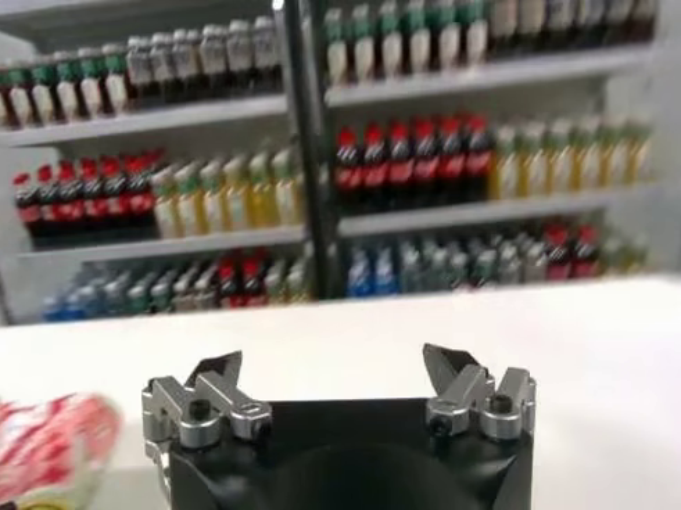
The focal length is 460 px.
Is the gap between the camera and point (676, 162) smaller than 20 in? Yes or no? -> no
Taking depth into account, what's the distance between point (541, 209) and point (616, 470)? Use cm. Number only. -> 105.6
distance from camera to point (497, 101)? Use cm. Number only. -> 152.9
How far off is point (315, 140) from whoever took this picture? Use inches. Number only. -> 46.6
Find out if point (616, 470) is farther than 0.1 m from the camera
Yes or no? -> yes
